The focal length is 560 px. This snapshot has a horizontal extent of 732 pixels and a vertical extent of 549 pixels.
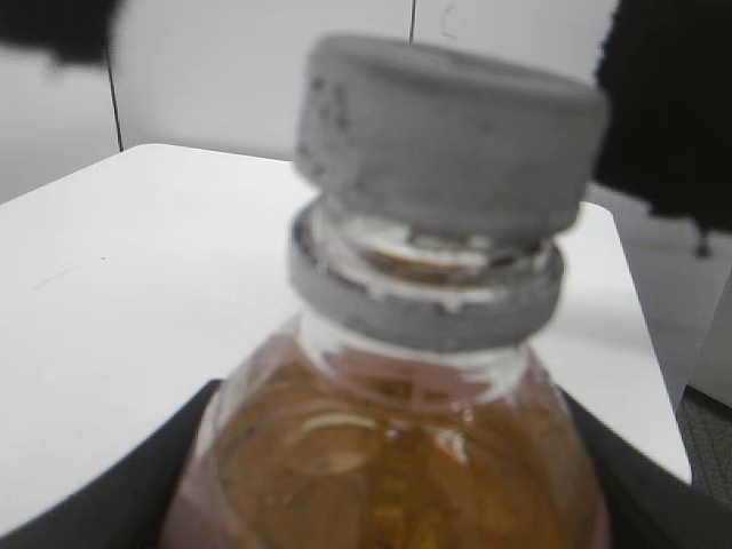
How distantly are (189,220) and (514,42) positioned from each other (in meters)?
0.394

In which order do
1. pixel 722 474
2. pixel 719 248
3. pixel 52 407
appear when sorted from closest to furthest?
1. pixel 52 407
2. pixel 719 248
3. pixel 722 474

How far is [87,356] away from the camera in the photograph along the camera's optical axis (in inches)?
14.18

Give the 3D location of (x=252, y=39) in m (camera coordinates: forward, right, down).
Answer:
(0.690, -0.139, -0.264)

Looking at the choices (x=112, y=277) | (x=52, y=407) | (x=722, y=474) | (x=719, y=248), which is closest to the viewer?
(x=52, y=407)

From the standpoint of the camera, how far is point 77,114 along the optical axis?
0.738 meters

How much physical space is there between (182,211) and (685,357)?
655mm

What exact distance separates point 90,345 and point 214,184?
31.4cm

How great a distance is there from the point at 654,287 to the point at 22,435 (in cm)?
68.0

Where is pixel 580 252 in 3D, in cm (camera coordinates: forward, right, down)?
(53.9, 20.5, -0.3)

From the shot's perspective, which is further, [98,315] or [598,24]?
[598,24]

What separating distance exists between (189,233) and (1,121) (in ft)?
1.034

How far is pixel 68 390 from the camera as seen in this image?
1.087 ft

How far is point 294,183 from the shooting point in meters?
0.668

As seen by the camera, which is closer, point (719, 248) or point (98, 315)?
point (98, 315)

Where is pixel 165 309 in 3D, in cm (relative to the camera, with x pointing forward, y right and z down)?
(41.4, -14.7, 3.9)

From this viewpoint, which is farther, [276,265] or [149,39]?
[149,39]

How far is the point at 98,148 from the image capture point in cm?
78.3

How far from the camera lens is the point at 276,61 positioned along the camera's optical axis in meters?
0.696

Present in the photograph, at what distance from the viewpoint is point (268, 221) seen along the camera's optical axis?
1.862 feet

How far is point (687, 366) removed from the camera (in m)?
0.750

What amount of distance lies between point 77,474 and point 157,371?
0.268 ft

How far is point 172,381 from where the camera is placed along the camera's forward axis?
344mm
